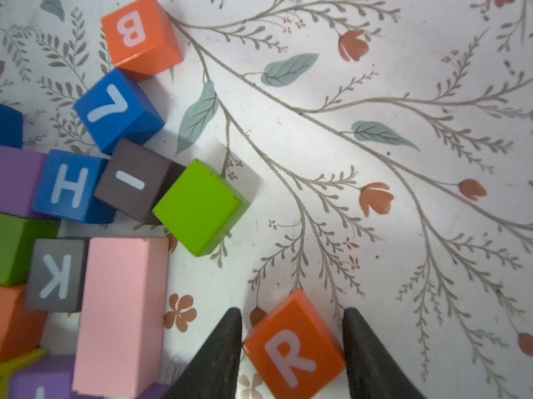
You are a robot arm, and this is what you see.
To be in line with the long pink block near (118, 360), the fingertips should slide 0.072 metres left.
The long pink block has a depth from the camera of 0.093 metres.
